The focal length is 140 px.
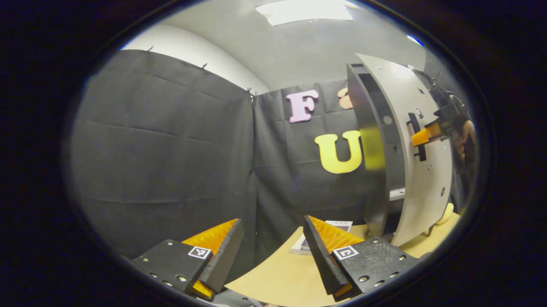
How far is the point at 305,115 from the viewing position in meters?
1.079

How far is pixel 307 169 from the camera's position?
3.221 feet

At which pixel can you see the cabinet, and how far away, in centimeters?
[374,149], 45.4 centimeters

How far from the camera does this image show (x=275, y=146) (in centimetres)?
112.2

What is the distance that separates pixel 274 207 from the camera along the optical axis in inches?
40.36

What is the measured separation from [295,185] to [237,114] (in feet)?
2.685

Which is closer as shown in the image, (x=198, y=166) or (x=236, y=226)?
(x=236, y=226)

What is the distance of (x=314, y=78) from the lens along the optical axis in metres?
2.356

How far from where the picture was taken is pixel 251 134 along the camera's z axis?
119.9 centimetres

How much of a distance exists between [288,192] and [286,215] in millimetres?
224

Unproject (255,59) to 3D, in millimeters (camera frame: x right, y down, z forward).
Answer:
(-296, -1882, 1814)

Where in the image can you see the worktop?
(277, 273)

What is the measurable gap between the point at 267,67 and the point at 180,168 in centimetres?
246.0

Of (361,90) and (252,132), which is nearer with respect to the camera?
(361,90)

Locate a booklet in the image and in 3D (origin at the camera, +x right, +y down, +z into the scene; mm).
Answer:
[302, 245], at (147, 507, 518)

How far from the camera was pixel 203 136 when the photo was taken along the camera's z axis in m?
0.766

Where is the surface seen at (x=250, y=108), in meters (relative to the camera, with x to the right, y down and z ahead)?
(-0.216, -0.522, 1.279)

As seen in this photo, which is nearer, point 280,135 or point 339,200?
point 339,200

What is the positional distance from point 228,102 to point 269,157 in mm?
627

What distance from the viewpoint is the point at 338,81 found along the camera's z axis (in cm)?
101.2
